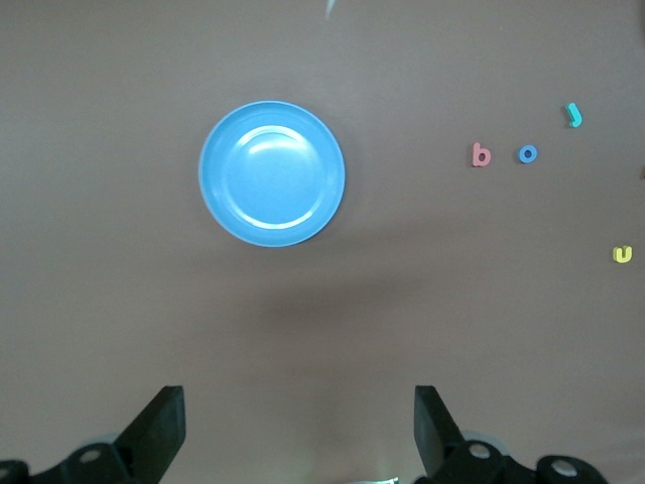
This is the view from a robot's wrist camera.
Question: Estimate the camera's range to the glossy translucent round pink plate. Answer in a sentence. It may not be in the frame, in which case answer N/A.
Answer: N/A

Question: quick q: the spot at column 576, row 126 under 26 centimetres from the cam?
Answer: No

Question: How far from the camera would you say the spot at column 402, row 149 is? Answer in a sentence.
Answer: From where the picture was taken, the spot at column 402, row 149 is about 55.2 centimetres away.

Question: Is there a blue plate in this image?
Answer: Yes

